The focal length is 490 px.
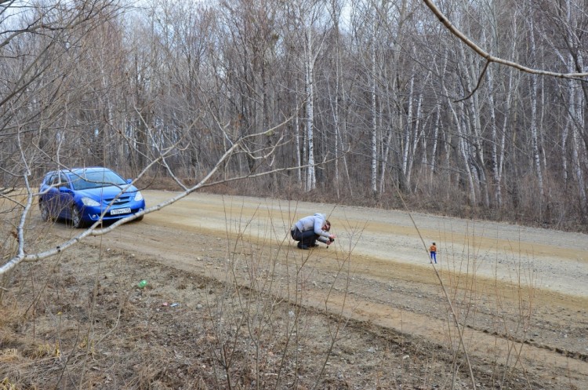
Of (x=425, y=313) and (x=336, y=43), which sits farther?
(x=336, y=43)

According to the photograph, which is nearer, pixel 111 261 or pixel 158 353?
pixel 158 353

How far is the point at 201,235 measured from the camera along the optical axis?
37.4ft

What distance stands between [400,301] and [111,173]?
29.9ft

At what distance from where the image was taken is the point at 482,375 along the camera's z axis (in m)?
4.85

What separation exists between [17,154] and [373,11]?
17.5 metres

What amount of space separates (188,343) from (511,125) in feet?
48.5

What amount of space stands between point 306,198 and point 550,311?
1285 cm

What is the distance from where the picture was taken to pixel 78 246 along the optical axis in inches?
420

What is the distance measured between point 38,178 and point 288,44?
17.5m

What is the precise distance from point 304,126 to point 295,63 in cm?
342

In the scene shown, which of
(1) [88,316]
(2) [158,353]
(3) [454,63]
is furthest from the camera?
(3) [454,63]

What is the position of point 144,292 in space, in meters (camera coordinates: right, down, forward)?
(-2.34, 1.53, 7.70)

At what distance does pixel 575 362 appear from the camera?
199 inches

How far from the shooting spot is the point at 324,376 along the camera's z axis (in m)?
4.98

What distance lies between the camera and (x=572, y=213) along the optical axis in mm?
13258

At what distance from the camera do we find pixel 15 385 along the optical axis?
14.1 feet

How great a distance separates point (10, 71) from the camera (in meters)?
7.05

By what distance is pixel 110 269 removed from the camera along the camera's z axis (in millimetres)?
8930

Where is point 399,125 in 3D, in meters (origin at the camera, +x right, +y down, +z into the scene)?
(4.35, -2.88, 20.22)

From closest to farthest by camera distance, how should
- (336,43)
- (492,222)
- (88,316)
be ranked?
(88,316)
(492,222)
(336,43)

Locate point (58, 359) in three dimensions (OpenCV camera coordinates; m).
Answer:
(-2.39, 1.67, 4.96)

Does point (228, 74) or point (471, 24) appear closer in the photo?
point (471, 24)
